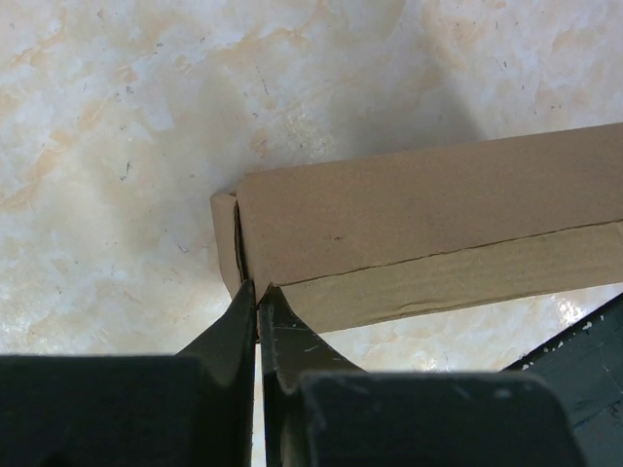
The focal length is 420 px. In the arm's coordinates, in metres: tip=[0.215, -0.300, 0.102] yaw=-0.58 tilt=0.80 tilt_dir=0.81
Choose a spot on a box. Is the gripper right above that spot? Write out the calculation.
Box: at (435, 229)
Where the gripper would land: (231, 253)
Offset right in the image ≈ 0.056 m
Offset up in the image ≈ 0.021 m
Image right, in the arm's axes = (cos(yaw), sin(yaw)) = (cos(-0.58), sin(-0.58)) = (0.836, -0.548)
Image up, in the arm's axes = (-sin(yaw), cos(yaw)) = (0.548, 0.836)
Move = offset right × image right + offset up × image up = 0.056 × (0.836, -0.548) + 0.021 × (0.548, 0.836) = (0.058, -0.013) m
Goal = tip + move = (0.215, -0.300) + (0.058, -0.013) = (0.273, -0.313) m
Distance to move = √(0.058² + (-0.013)²) = 0.059 m
Lined up (within 0.02 m)? 0.059 ≥ 0.02, so no
